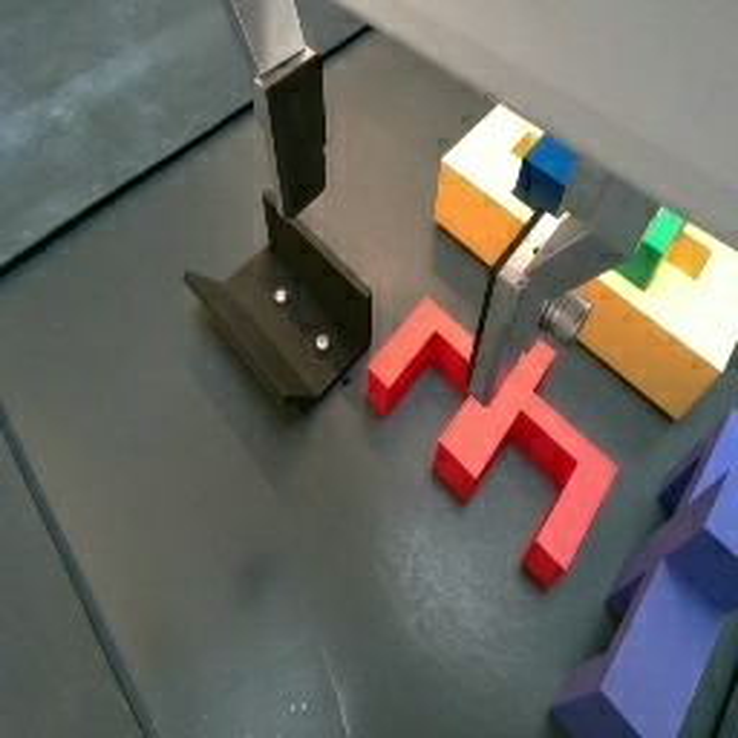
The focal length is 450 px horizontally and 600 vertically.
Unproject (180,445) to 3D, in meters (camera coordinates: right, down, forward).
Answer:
(-0.129, 0.041, 0.321)

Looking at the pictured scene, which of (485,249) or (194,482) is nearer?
(194,482)

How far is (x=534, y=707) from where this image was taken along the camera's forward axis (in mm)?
252

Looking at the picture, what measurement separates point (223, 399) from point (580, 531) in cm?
25.0

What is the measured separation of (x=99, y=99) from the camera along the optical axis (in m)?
0.434

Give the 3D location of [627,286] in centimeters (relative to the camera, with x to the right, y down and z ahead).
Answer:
(18.8, -4.3, 31.5)

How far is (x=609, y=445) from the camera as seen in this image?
322 mm

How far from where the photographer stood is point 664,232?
0.986ft

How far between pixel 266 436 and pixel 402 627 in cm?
13.4

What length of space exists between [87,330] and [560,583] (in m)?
0.379

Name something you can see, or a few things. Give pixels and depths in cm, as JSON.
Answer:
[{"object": "board", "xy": [652, 338], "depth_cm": 30.9}, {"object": "fixture", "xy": [283, 304], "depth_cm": 37.0}]

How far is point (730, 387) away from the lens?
34.3cm

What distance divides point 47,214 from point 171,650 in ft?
1.069

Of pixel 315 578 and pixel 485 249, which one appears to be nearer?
pixel 315 578

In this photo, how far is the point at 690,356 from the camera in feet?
0.967

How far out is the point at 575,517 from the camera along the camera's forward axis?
268mm

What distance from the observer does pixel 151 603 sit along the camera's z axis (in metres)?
0.275

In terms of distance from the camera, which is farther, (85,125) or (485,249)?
(85,125)
